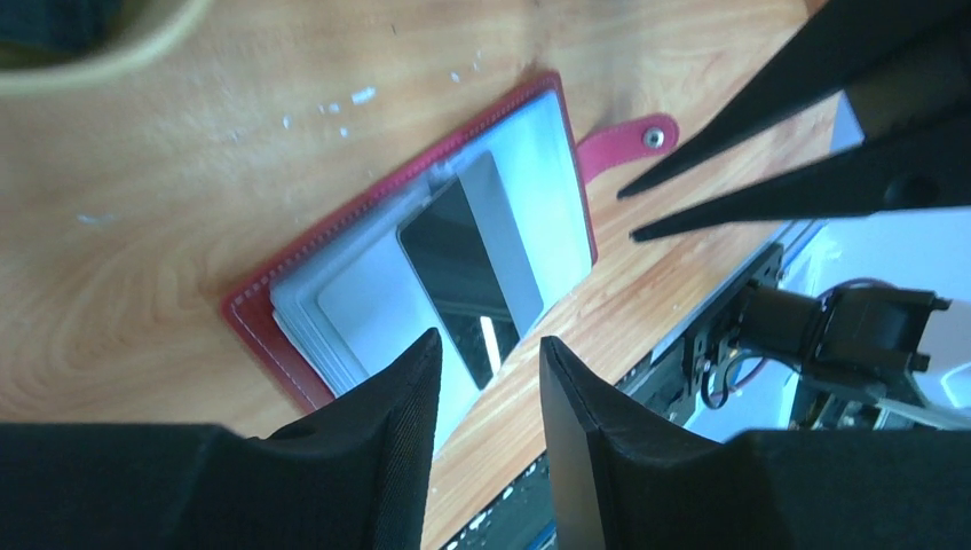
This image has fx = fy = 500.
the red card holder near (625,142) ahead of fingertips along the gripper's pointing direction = 4.9in.
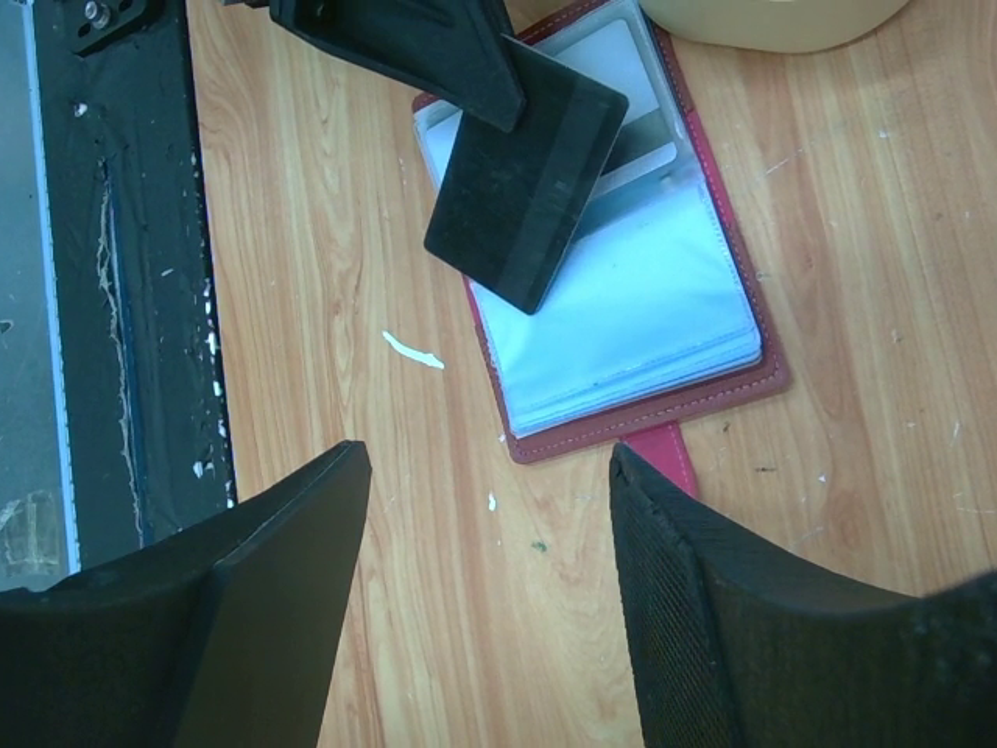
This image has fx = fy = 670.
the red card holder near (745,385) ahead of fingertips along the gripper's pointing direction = 2.3in.
